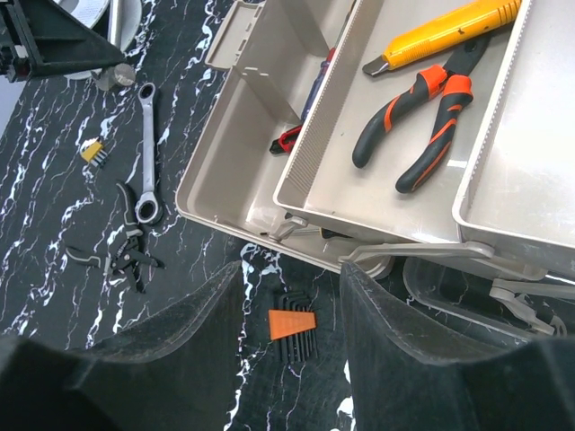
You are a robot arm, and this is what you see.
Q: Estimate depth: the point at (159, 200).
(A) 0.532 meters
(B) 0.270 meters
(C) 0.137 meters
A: A
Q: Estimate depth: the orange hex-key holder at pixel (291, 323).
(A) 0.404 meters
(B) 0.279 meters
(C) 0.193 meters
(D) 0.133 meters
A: A
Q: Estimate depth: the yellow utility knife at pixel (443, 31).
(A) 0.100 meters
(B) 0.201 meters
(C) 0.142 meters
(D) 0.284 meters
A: D
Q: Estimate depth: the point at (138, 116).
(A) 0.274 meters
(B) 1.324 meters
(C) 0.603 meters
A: C
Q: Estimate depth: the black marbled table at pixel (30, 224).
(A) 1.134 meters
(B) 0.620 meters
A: B
